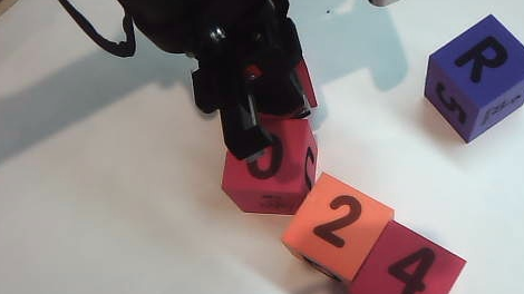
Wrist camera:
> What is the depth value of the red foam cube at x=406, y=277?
28.8 cm
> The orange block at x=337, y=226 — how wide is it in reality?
5.0 cm
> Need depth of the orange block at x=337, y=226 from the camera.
30.0 cm
